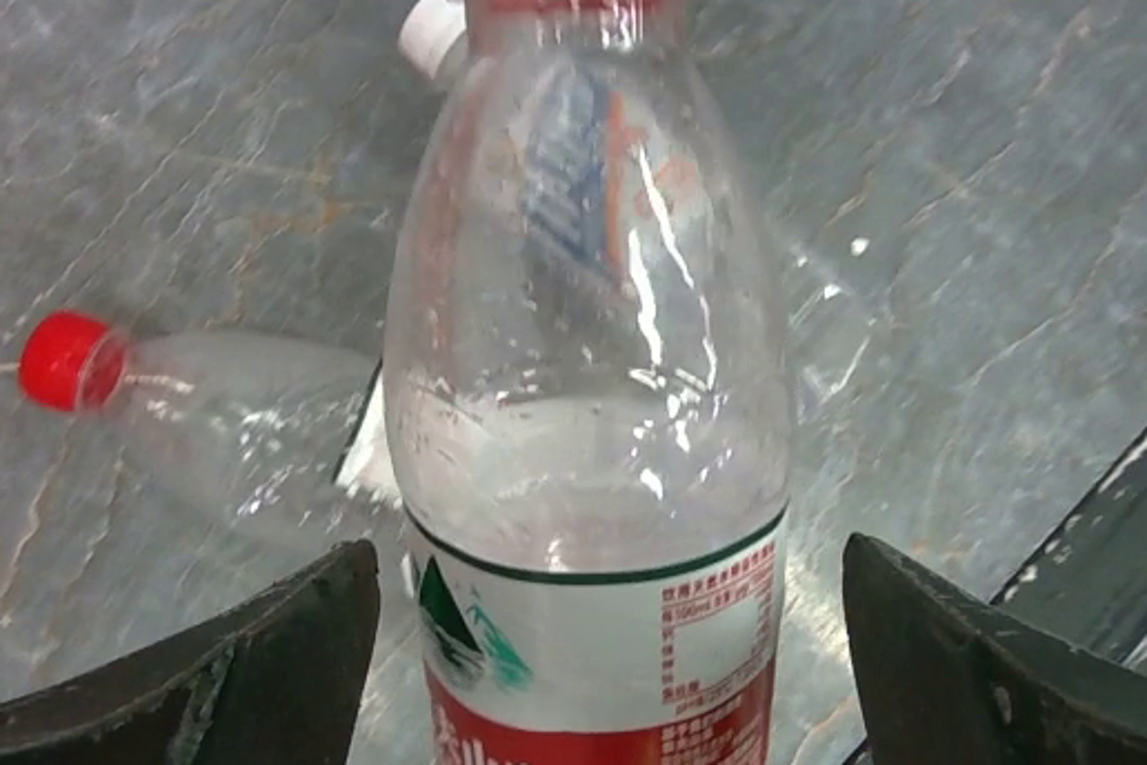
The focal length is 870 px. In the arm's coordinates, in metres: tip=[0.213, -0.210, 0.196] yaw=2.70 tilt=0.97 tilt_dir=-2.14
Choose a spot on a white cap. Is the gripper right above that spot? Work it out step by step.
White cap: at (436, 23)
Going straight down, the gripper lands at: (608, 564)
Error right in the picture ≈ -0.036 m
Error up in the picture ≈ 0.174 m
Picture right, in the arm's axes = (cos(yaw), sin(yaw)) = (cos(2.70), sin(2.70)) = (-0.904, 0.427)
Picture up, in the arm's axes = (-sin(yaw), cos(yaw)) = (-0.427, -0.904)
Move = error right × picture right + error up × picture up = -0.036 × (-0.904, 0.427) + 0.174 × (-0.427, -0.904) = (-0.042, -0.173) m
Goal = tip + move = (0.213, -0.210) + (-0.042, -0.173) = (0.171, -0.383) m
Length of the move = √((-0.042)² + (-0.173)²) = 0.178 m
Lined up (within 0.02 m)? 0.178 ≥ 0.02, so no
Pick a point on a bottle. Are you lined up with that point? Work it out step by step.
Bottle: at (263, 425)
Going straight down, the gripper lands at: (608, 564)
Error right in the picture ≈ -0.088 m
Error up in the picture ≈ 0.038 m
Picture right, in the arm's axes = (cos(yaw), sin(yaw)) = (cos(2.70), sin(2.70)) = (-0.904, 0.427)
Picture up, in the arm's axes = (-sin(yaw), cos(yaw)) = (-0.427, -0.904)
Move = error right × picture right + error up × picture up = -0.088 × (-0.904, 0.427) + 0.038 × (-0.427, -0.904) = (0.063, -0.072) m
Goal = tip + move = (0.213, -0.210) + (0.063, -0.072) = (0.276, -0.282) m
Length of the move = √(0.063² + (-0.072)²) = 0.096 m
Lined up (within 0.02 m)? 0.096 ≥ 0.02, so no
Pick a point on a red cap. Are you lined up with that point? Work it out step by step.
Red cap: at (76, 356)
Going straight down, the gripper lands at: (608, 564)
Error right in the picture ≈ -0.143 m
Error up in the picture ≈ 0.060 m
Picture right, in the arm's axes = (cos(yaw), sin(yaw)) = (cos(2.70), sin(2.70)) = (-0.904, 0.427)
Picture up, in the arm's axes = (-sin(yaw), cos(yaw)) = (-0.427, -0.904)
Move = error right × picture right + error up × picture up = -0.143 × (-0.904, 0.427) + 0.060 × (-0.427, -0.904) = (0.104, -0.115) m
Goal = tip + move = (0.213, -0.210) + (0.104, -0.115) = (0.317, -0.325) m
Length of the move = √(0.104² + (-0.115)²) = 0.155 m
Lined up (within 0.02 m)? 0.155 ≥ 0.02, so no
